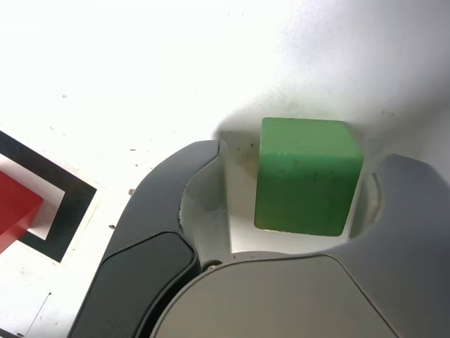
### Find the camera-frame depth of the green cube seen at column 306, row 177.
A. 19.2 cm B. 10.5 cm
B

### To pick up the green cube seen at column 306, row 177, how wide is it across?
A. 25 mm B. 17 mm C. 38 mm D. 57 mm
C

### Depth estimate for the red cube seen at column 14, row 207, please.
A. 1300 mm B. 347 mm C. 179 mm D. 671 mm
C

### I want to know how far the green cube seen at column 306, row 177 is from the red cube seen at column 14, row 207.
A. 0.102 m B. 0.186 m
B

